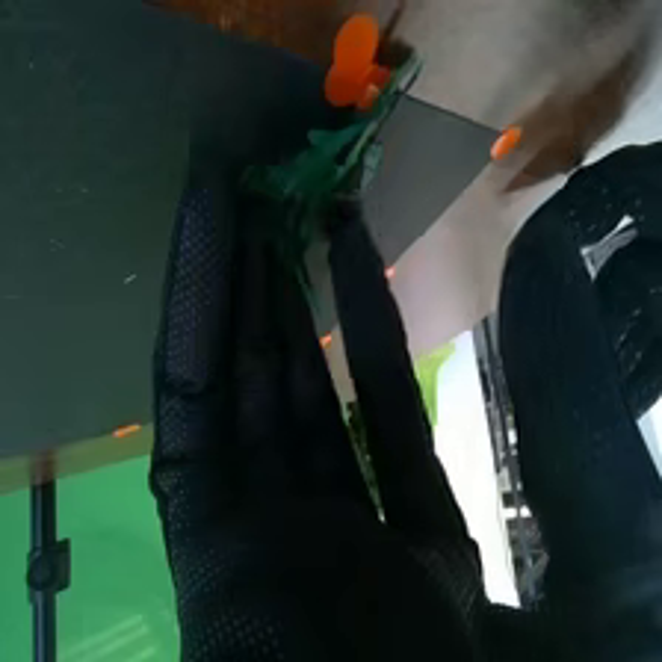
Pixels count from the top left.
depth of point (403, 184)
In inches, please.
Approximately 6.5 inches
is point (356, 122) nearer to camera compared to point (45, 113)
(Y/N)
N
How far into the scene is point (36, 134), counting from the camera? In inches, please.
Approximately 3.7 inches
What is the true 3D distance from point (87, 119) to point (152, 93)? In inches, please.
Approximately 0.7 inches
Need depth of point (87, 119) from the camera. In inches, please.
Approximately 3.7 inches
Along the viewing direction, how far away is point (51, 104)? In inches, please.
Approximately 3.5 inches
